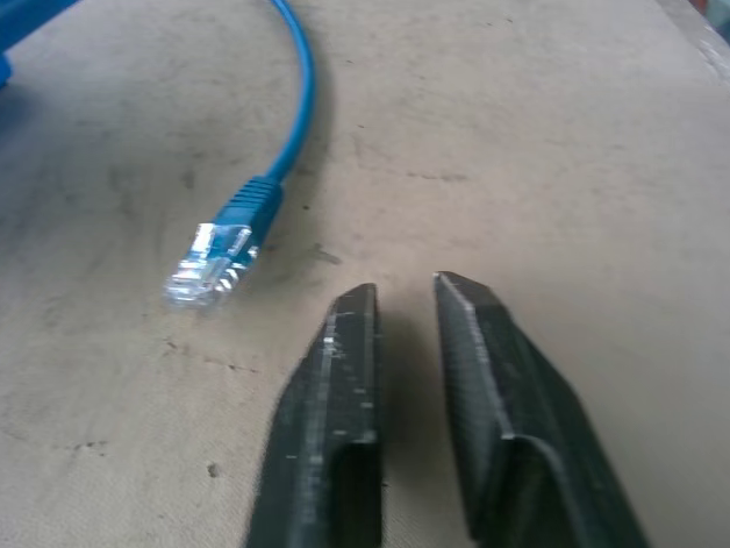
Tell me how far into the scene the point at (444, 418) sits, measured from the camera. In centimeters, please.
8.8
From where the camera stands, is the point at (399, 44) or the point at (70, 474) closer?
point at (70, 474)
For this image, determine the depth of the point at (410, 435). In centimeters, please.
8.6
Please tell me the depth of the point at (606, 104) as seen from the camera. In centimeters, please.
16.3
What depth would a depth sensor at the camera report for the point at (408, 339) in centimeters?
10.3
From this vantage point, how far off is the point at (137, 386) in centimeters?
9.7
